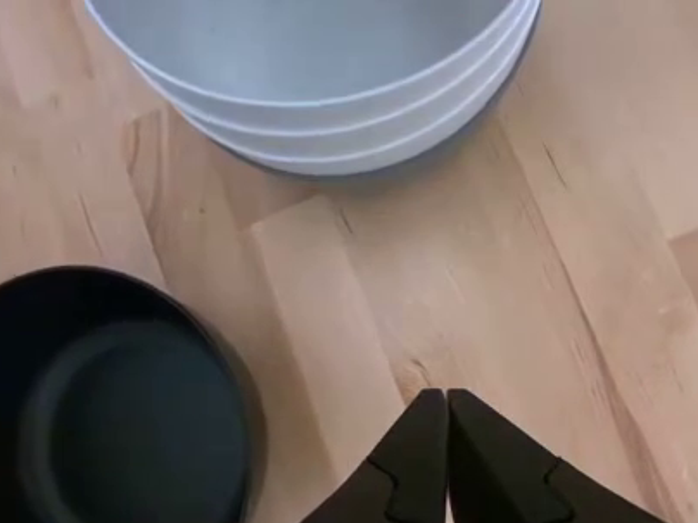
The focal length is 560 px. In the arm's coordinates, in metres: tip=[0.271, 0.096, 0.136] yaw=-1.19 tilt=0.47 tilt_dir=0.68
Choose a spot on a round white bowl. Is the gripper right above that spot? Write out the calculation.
Round white bowl: at (296, 66)
Spot straight below the gripper: (470, 382)
Gap right in the image ≈ -0.083 m
Gap up in the image ≈ 0.152 m
Image right, in the arm's axes = (cos(yaw), sin(yaw)) = (cos(-1.19), sin(-1.19)) = (0.372, -0.928)
Image up, in the arm's axes = (-sin(yaw), cos(yaw)) = (0.928, 0.372)
Move = gap right × image right + gap up × image up = -0.083 × (0.372, -0.928) + 0.152 × (0.928, 0.372) = (0.110, 0.134) m
New position = tip + move = (0.271, 0.096) + (0.110, 0.134) = (0.381, 0.230) m
Distance to move = √(0.110² + 0.134²) = 0.173 m
Lined up (within 0.02 m)? 0.173 ≥ 0.02, so no
